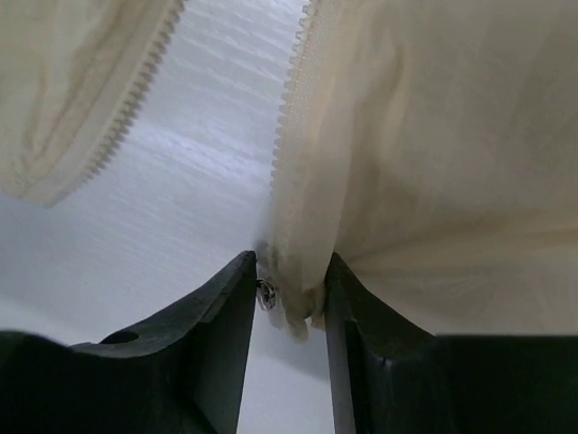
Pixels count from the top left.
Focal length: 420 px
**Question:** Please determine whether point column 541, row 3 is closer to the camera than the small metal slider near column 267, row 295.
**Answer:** yep

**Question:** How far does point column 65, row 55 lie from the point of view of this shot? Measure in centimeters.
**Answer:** About 13 centimeters.

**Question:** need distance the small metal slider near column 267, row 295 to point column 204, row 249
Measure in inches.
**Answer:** approx 1 inch

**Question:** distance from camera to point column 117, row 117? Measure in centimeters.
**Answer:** About 14 centimeters from the camera.

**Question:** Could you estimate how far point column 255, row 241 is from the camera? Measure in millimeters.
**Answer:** Looks like 151 millimeters.

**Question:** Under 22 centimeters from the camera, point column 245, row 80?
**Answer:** yep

